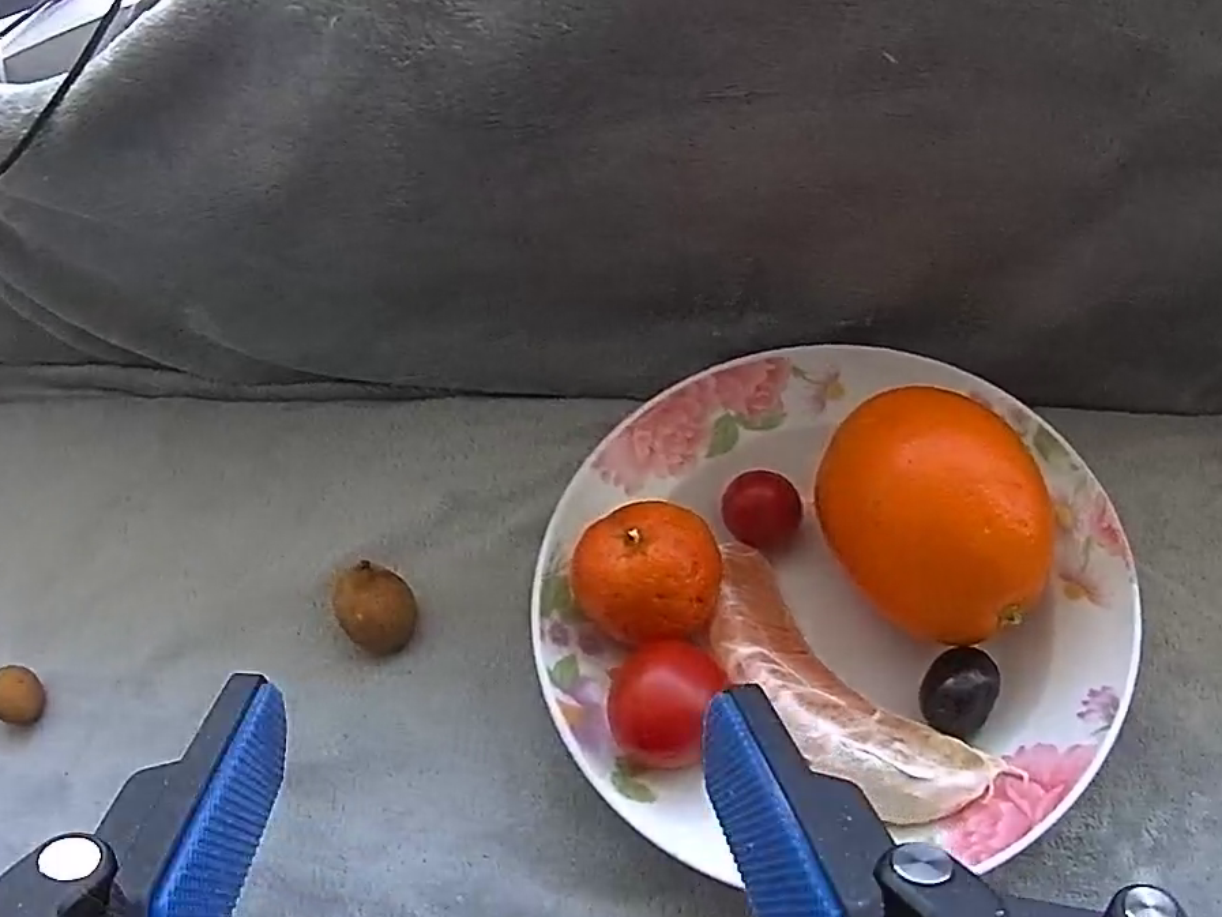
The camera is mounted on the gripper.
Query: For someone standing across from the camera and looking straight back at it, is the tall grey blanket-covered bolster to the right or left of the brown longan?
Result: Left.
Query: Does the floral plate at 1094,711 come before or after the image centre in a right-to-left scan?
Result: Before.
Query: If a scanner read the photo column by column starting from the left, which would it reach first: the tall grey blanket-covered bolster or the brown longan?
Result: The brown longan.
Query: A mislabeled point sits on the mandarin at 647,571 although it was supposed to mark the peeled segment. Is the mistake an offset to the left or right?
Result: Left.
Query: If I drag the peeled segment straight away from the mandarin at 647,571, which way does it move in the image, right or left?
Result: Right.
